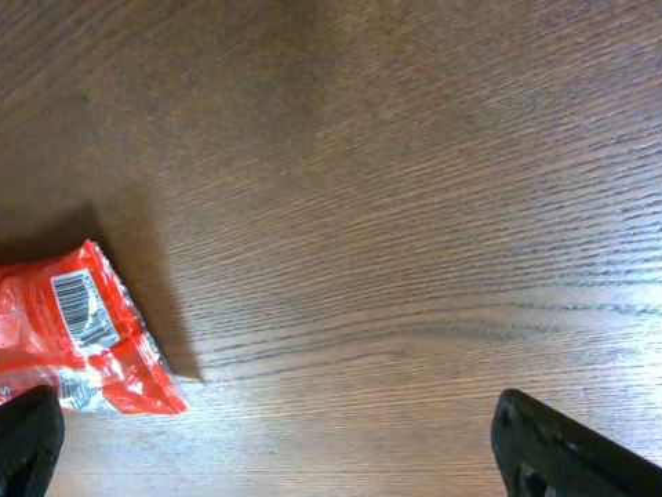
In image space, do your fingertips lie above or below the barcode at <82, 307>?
Below.
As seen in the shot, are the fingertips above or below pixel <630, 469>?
Above.
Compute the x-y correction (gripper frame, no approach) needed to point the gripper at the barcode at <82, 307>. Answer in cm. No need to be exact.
Left: 10 centimeters, then down: 5 centimeters.
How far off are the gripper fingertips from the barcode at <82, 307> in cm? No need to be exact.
16 centimeters.
